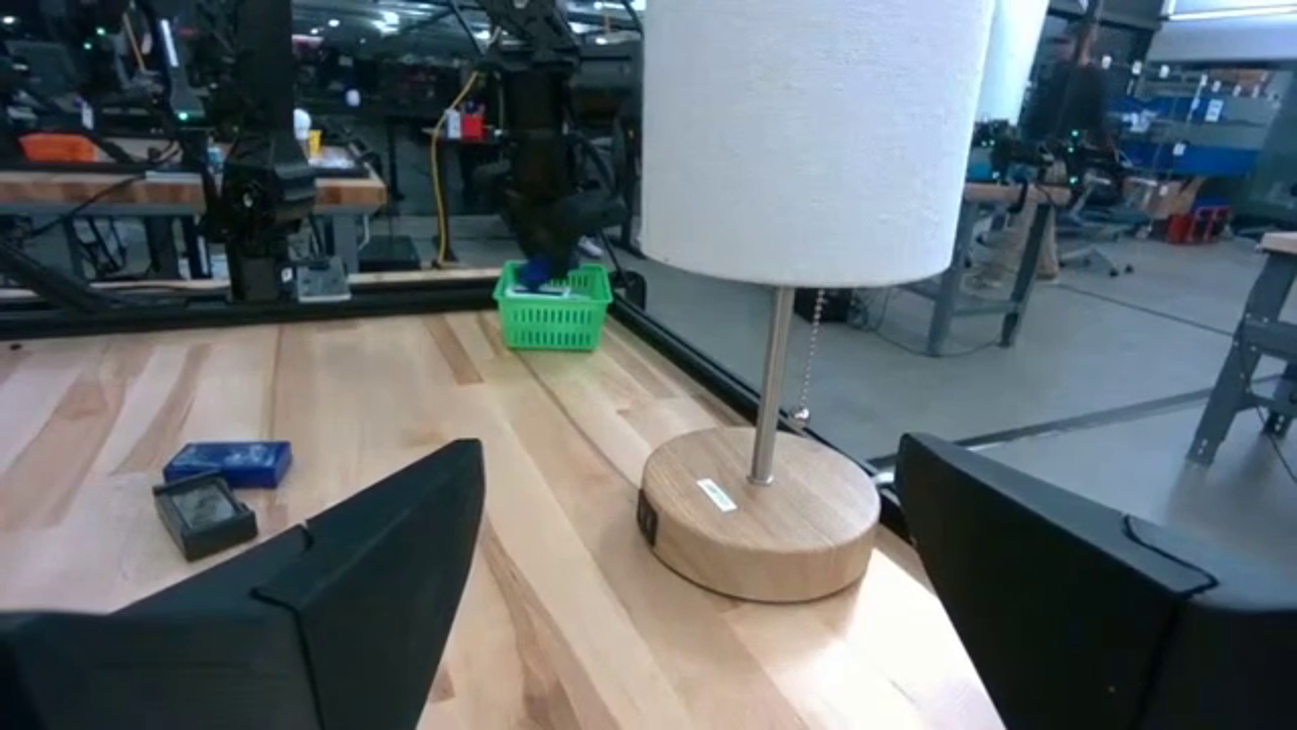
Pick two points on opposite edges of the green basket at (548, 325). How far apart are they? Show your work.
Real span ~ 10.3 cm
Opposite edges: (499, 305), (606, 308)
Span in pixels = sqrt((606 - 499)**2 + (308 - 305)**2) = 107 px
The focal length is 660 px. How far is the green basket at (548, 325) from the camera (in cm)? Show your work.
Depth = focal length * real span / span in pixels = 660 * 10.3 / 107 = 63.5 cm
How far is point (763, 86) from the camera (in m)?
0.254
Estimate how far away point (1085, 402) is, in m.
2.858
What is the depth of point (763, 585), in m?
0.337
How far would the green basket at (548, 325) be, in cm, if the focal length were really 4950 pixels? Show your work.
Depth = focal length * real span / span in pixels = 4950 * 10.3 / 107 = 476.5 cm
